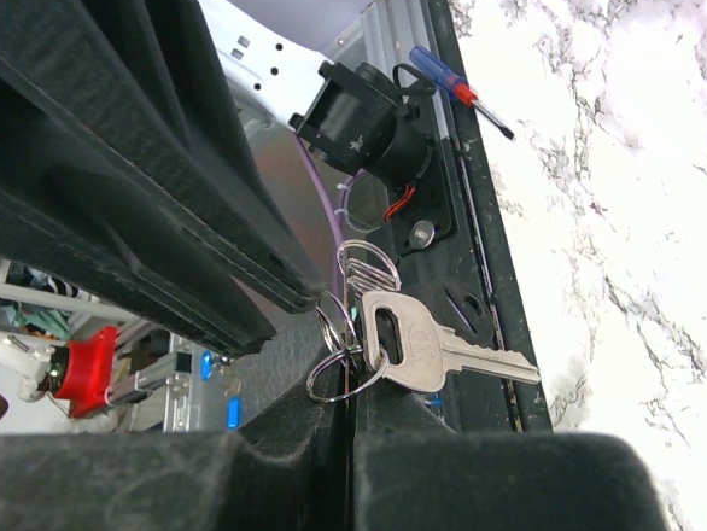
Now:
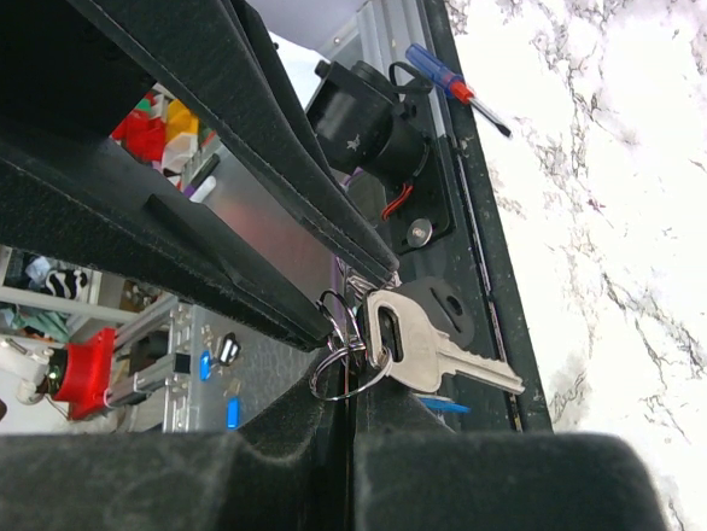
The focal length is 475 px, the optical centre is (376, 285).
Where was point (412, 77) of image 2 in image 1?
[415, 79]
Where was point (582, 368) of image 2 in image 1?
[583, 371]
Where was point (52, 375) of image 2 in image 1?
[53, 373]
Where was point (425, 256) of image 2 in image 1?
[427, 258]
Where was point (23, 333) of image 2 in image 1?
[25, 331]
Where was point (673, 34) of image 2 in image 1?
[677, 38]
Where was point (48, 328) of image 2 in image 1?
[50, 326]
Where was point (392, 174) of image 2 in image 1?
[395, 175]
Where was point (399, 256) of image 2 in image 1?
[401, 257]
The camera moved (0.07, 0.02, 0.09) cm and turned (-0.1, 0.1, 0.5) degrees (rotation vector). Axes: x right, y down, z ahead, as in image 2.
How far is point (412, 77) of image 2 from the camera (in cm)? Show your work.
In image 1: (415, 79)
Lens distortion: small
Corrected for the turn = (415, 79) rotated by (0.1, -0.1, -0.5) degrees = (412, 78)
Shift in y = 78 - 77 = 1 px, too small to triangulate
Depth by eye ≈ 53.3 cm
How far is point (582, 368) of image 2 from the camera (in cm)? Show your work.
In image 1: (583, 371)
Lens distortion: small
Corrected for the turn = (583, 371) rotated by (0.1, -0.1, -0.5) degrees = (583, 368)
Shift in x = 583 - 582 = 1 px, too small to triangulate
Depth by eye ≈ 33.4 cm
